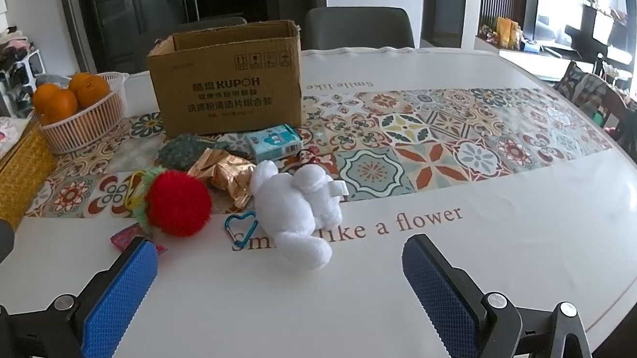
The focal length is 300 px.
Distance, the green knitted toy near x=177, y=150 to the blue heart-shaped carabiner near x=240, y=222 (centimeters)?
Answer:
about 15.4 centimeters
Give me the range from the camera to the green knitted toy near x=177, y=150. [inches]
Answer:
about 16.4 inches
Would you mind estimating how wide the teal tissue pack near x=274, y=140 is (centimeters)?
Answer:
about 7.0 centimeters
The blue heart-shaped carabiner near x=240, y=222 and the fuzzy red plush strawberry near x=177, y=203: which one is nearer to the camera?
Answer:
the fuzzy red plush strawberry
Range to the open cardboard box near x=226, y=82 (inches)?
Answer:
about 17.1 inches
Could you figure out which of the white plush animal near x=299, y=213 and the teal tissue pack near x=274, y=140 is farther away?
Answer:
the teal tissue pack
